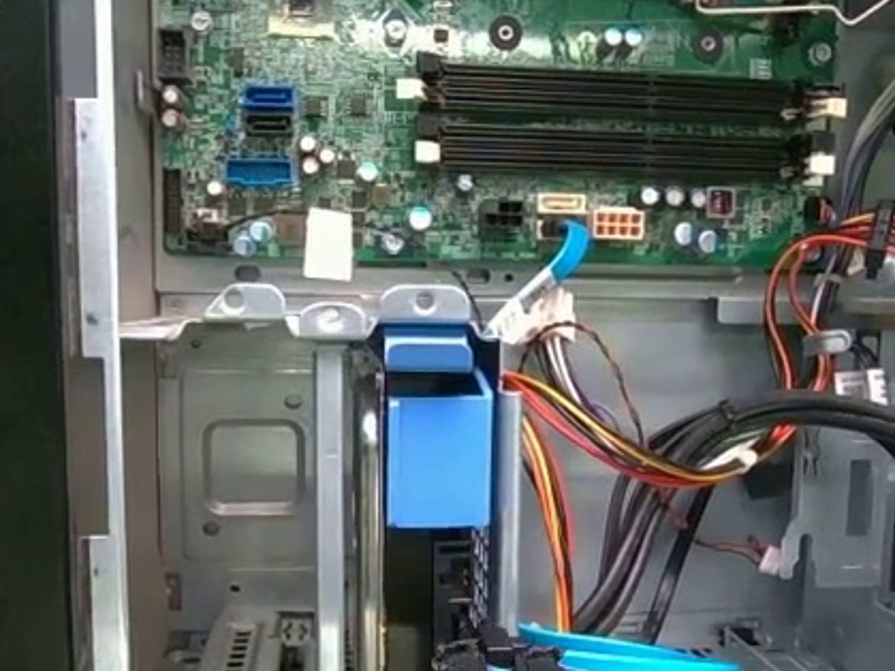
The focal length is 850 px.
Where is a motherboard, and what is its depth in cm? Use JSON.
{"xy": [462, 56], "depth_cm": 30.1}
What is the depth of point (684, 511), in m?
0.342
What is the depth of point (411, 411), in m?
0.167
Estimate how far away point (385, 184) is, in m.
0.299
